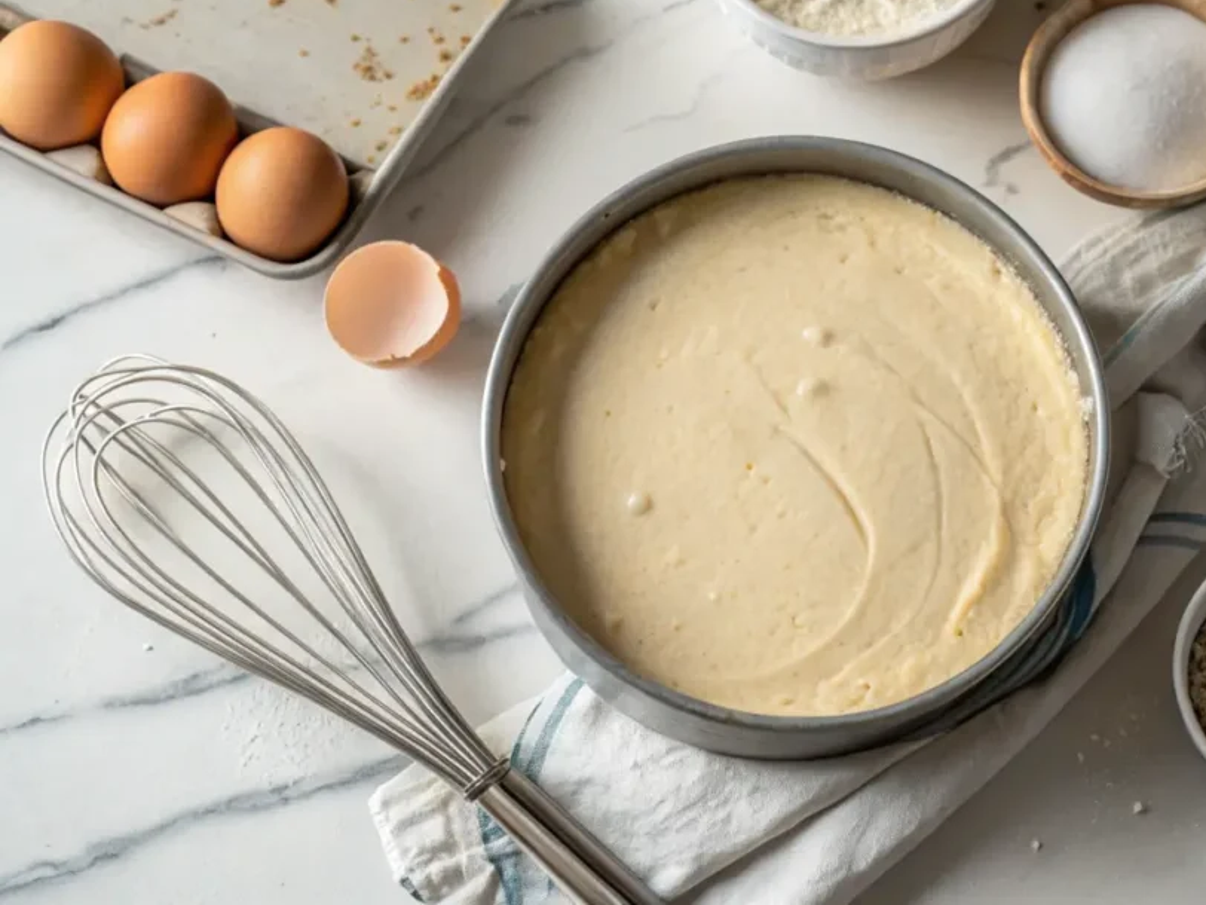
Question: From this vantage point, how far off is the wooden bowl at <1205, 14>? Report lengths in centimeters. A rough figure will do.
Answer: 81cm

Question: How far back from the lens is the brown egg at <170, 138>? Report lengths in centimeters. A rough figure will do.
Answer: 79cm

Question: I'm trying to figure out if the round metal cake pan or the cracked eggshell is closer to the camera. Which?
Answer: The round metal cake pan

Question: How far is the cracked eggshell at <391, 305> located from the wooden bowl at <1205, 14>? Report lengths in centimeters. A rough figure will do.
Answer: 34cm

